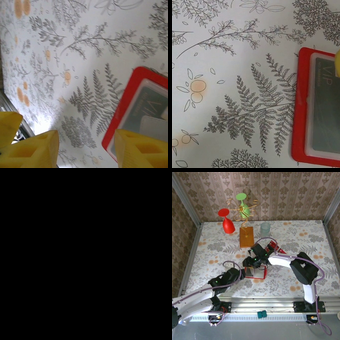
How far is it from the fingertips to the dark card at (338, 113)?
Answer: Looks like 11.1 centimeters.
